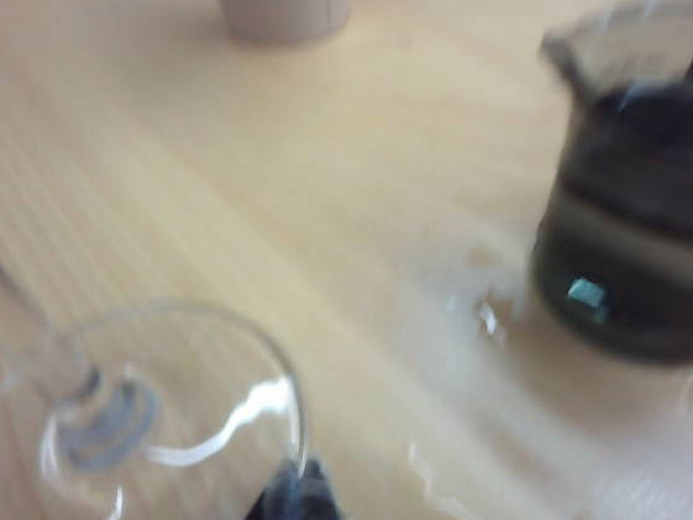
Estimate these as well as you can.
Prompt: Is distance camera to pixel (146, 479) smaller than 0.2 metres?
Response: Yes

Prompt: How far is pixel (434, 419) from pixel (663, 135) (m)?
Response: The straight-line distance between pixel (434, 419) and pixel (663, 135) is 0.075 metres.

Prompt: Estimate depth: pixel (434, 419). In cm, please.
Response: Pixel (434, 419) is at a depth of 12.0 centimetres.

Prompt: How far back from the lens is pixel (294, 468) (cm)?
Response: From the viewpoint of this photo, pixel (294, 468) is 11.5 centimetres away.

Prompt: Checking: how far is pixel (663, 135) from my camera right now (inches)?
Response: Measured from the camera, pixel (663, 135) is 4.5 inches away.

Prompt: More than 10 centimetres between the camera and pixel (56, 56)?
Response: Yes

